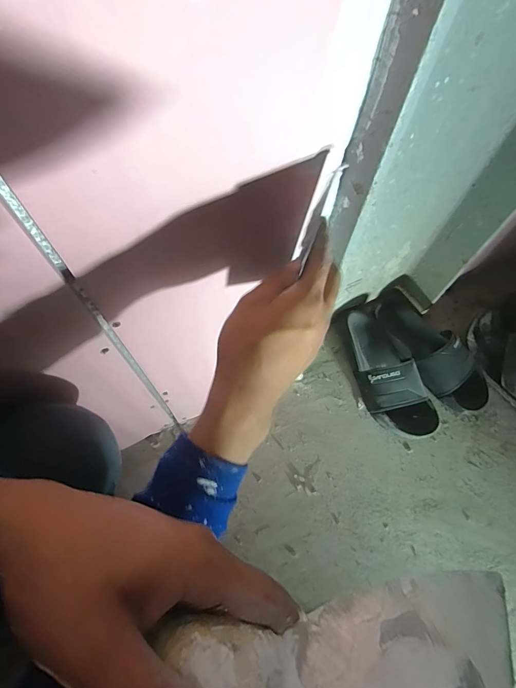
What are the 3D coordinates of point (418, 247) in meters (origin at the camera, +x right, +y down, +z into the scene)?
(0.294, -0.177, 0.650)

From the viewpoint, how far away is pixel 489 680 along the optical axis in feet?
0.418

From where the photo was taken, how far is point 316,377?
27.65 inches

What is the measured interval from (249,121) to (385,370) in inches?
20.36

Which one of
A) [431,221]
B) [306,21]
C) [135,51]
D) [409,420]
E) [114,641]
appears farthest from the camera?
[409,420]

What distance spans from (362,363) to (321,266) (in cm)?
47.3

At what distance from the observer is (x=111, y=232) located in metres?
0.235

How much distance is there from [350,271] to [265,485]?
39.4 centimetres

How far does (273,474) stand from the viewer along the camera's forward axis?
0.623 m

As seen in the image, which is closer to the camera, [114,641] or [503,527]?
[114,641]

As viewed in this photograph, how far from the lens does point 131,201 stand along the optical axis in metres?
0.225

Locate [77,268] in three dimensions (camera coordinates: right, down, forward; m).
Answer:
(-0.125, -0.052, 0.247)

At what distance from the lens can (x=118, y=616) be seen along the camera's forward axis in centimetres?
13.4

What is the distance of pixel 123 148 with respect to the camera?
0.638ft

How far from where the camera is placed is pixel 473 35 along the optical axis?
307 mm

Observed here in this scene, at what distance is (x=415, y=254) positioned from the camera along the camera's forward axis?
670 millimetres

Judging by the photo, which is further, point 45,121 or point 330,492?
point 330,492

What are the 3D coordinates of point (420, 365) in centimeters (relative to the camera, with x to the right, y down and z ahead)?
(31.7, 4.2, 69.1)

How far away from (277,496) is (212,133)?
55.8 cm

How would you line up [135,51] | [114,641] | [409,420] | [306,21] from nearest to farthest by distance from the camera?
1. [114,641]
2. [135,51]
3. [306,21]
4. [409,420]

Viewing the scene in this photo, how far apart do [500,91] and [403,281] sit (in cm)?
38.6

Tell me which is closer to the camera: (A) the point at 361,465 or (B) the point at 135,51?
(B) the point at 135,51

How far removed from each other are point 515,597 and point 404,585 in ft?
1.943
